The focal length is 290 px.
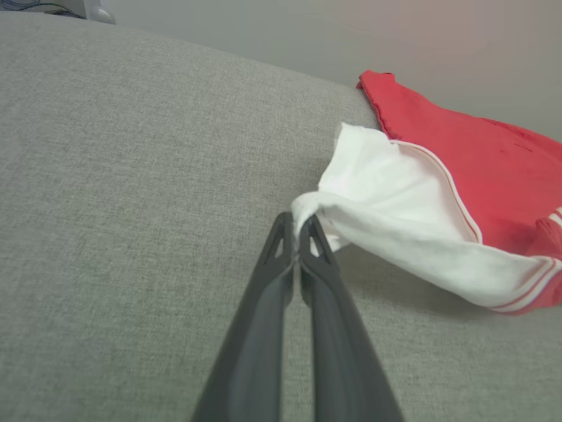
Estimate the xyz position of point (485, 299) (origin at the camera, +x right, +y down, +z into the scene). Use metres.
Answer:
(0.102, 0.044, 0.140)

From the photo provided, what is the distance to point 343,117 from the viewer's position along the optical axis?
248 mm

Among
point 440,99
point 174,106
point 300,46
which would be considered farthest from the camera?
point 440,99

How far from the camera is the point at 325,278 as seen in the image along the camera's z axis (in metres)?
0.075

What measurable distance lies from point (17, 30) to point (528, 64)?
702 mm

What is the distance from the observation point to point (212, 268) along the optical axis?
140 millimetres

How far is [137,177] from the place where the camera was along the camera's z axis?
0.158m

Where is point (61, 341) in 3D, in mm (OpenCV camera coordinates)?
(-85, 51, 110)

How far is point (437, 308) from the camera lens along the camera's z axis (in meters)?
0.158

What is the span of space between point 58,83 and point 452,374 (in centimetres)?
29.5

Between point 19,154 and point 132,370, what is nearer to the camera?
point 132,370

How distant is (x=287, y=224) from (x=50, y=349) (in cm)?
10.3

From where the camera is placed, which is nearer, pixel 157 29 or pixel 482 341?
pixel 482 341

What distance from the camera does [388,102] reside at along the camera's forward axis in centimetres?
29.1

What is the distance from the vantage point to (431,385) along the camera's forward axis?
0.135 metres

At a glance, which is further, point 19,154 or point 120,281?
point 19,154

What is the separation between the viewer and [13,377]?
0.100 meters

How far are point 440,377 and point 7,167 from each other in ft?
0.798

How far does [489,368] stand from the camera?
14.6cm

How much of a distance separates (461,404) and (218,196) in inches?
6.34

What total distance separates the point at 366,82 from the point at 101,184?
0.925 ft

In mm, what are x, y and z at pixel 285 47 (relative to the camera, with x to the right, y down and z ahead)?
(7, -290, 492)

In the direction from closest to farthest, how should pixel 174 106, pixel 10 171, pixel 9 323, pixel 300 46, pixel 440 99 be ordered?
pixel 9 323
pixel 10 171
pixel 174 106
pixel 300 46
pixel 440 99
